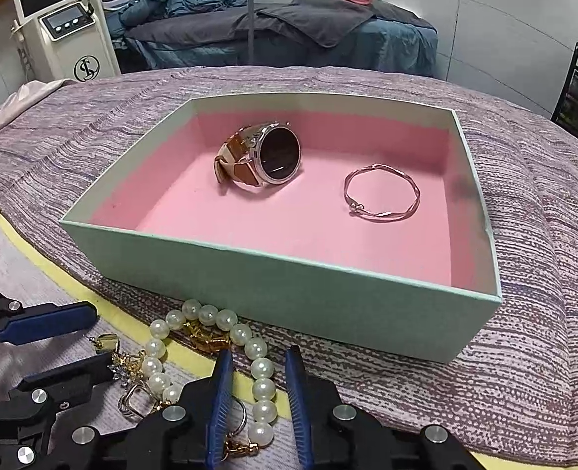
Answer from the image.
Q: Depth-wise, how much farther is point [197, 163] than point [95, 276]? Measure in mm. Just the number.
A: 71
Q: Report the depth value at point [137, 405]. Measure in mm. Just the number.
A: 106
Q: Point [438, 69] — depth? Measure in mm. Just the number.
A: 1068
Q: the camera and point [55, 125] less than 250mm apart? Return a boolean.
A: false
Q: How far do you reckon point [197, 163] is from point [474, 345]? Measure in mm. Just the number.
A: 227
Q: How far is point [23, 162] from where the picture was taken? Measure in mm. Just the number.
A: 281
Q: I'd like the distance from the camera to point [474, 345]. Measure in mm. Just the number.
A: 111
